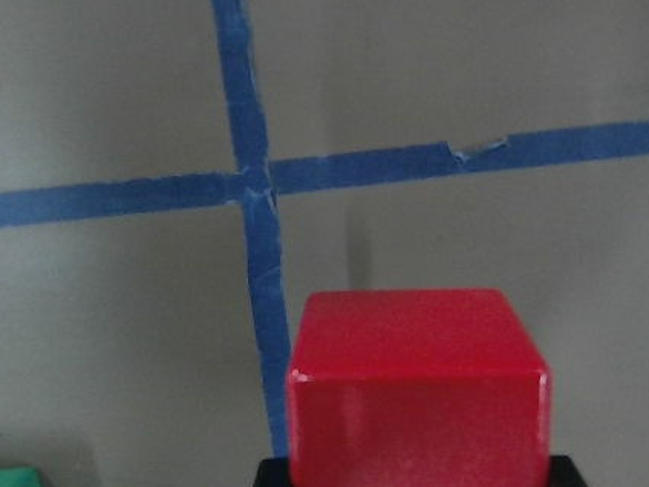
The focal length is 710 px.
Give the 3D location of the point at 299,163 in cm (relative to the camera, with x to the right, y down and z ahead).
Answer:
(-0.7, -2.3, 19.9)

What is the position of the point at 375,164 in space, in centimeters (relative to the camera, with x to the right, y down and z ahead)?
(1.4, -2.2, 19.9)

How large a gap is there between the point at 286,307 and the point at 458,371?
84 mm

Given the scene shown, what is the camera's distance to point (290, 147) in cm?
19.8

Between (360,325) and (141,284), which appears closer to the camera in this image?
(360,325)

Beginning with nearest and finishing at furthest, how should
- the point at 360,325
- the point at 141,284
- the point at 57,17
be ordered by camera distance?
the point at 360,325, the point at 57,17, the point at 141,284

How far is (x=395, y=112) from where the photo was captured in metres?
0.194

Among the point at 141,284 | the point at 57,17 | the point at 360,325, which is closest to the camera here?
the point at 360,325

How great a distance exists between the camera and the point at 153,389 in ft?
0.722

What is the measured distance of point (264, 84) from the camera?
0.193 meters

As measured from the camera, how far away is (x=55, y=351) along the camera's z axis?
21.7 cm

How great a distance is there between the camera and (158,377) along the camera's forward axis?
0.718 feet

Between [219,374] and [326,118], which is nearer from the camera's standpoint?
[326,118]

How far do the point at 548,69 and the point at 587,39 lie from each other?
0.50 inches

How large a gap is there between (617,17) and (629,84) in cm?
1.8

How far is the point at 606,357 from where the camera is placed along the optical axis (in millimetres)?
214

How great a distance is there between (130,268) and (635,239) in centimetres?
14.7

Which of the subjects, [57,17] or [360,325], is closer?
[360,325]

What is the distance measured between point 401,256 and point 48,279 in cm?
10.3

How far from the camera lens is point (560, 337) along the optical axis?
0.697ft

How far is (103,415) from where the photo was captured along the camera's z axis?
0.223 metres

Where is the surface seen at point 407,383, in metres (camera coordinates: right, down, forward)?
(0.016, 0.027, 0.136)

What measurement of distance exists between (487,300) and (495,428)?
1.78 inches
